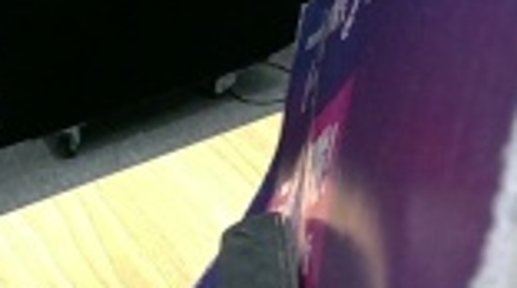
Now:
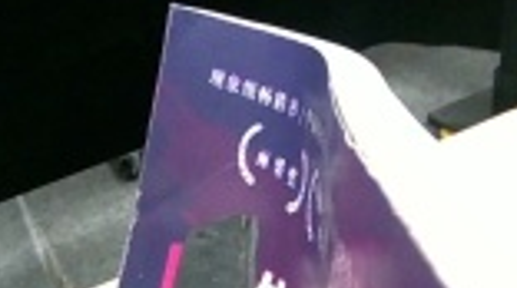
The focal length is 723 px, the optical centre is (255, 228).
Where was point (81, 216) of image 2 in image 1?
[16, 194]
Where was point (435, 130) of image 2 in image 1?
hidden
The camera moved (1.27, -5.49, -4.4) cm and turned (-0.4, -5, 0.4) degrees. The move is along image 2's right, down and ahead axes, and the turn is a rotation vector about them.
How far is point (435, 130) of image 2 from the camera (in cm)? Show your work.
Match in image 1: hidden, so can't triangulate
Depth by eye ≈ 169.1 cm
